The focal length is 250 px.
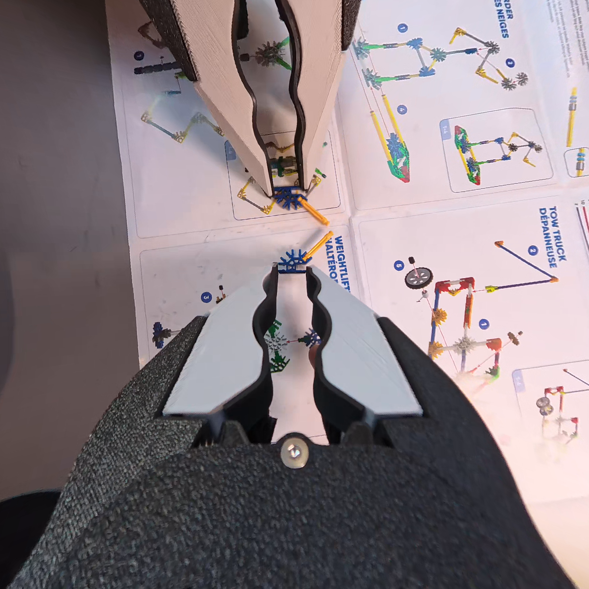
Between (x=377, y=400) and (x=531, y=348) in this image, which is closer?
(x=377, y=400)

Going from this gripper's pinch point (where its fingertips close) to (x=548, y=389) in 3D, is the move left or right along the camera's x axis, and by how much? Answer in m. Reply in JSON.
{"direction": "right", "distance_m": 0.160}

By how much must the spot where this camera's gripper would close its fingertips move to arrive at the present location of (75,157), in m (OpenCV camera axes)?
(-0.143, -0.075, 0.009)

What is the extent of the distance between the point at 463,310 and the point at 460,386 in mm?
48

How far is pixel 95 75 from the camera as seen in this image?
165 millimetres

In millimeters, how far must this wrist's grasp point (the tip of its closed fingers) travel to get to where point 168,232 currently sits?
85

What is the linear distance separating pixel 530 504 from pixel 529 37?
309mm

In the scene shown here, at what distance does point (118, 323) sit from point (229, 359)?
0.118 m

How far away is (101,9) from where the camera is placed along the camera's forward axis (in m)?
0.168

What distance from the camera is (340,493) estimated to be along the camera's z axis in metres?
0.046

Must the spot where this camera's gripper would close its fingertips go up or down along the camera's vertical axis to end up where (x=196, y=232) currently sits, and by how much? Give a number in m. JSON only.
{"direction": "up", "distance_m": 0.026}

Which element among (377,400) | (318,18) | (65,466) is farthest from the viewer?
(65,466)

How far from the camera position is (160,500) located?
4.5 centimetres

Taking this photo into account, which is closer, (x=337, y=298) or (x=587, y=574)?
(x=337, y=298)

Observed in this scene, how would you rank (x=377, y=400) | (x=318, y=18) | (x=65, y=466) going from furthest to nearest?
(x=65, y=466), (x=318, y=18), (x=377, y=400)

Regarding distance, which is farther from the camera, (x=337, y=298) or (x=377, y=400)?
(x=337, y=298)

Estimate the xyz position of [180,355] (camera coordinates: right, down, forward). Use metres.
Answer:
(-0.037, 0.020, 0.079)

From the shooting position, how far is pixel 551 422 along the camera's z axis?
15.5cm

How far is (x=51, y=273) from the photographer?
0.156 m

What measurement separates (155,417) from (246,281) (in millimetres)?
105

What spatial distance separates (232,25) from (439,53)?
0.511 ft

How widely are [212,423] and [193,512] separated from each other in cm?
2.0

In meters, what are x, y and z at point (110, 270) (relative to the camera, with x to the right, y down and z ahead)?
(-0.117, -0.015, 0.157)

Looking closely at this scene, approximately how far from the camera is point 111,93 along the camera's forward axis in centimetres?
16.5

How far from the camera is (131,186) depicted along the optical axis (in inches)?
6.33

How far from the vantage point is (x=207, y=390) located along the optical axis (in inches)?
2.70

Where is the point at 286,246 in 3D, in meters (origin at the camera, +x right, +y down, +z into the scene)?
(-0.005, -0.031, 0.161)
